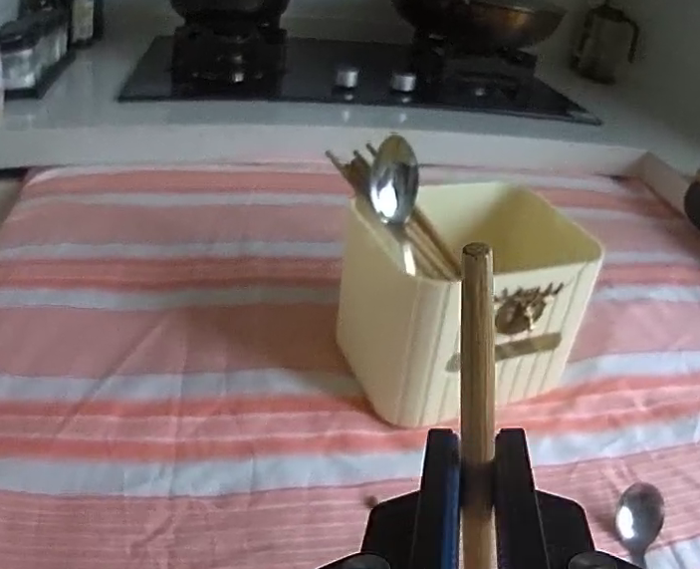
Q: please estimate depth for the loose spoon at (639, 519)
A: Approximately 34.2 cm
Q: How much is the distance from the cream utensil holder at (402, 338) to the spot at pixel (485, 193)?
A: Approximately 16.7 cm
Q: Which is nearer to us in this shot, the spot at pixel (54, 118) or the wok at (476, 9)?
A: The spot at pixel (54, 118)
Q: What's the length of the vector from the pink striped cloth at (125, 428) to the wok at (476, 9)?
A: Approximately 79.3 cm
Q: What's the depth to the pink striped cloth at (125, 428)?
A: Approximately 39.3 cm
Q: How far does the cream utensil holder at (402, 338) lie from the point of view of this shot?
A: Approximately 38.7 cm
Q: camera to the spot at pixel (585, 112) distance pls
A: Approximately 96.8 cm
